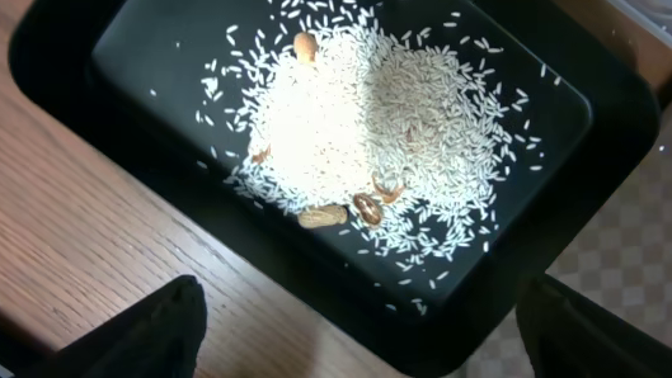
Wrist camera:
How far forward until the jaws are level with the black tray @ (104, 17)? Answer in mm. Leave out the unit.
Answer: 160
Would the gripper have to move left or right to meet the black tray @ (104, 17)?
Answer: left
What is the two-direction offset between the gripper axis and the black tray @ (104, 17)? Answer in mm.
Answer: left: 137, up: 40
